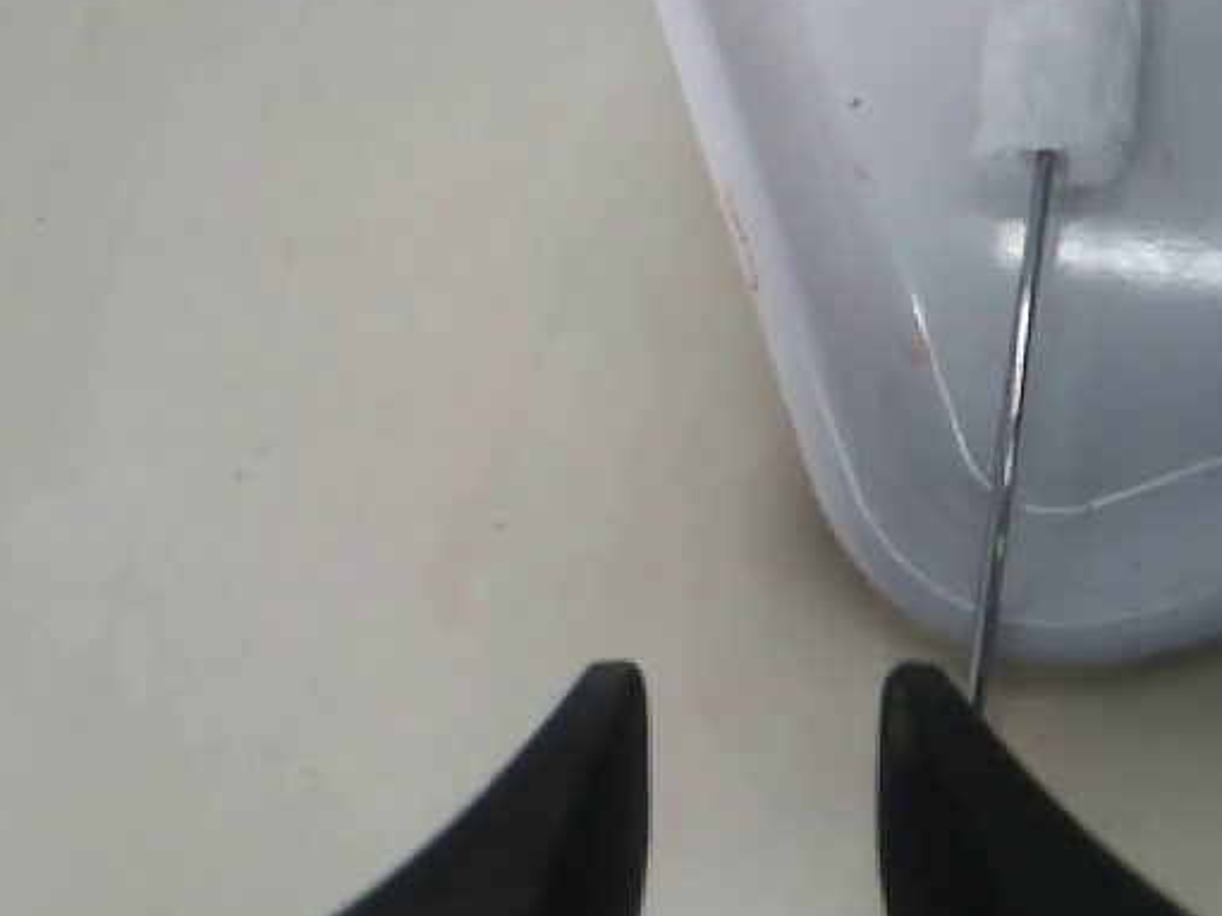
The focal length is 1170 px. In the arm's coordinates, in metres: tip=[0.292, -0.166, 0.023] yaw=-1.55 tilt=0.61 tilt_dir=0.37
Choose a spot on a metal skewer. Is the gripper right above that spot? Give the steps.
Metal skewer: at (1015, 379)
Spot straight below the gripper: (831, 733)
Error right in the picture ≈ 0.026 m
Error up in the picture ≈ 0.047 m
Picture right, in the arm's axes = (cos(yaw), sin(yaw)) = (cos(-1.55), sin(-1.55)) = (0.021, -1.000)
Picture up, in the arm's axes = (-sin(yaw), cos(yaw)) = (1.000, 0.021)
Move = error right × picture right + error up × picture up = 0.026 × (0.021, -1.000) + 0.047 × (1.000, 0.021) = (0.048, -0.025) m
New position = tip + move = (0.292, -0.166) + (0.048, -0.025) = (0.340, -0.191) m
Distance to move = √(0.048² + (-0.025)²) = 0.054 m
Lined up (within 0.02 m)? 0.054 ≥ 0.02, so no
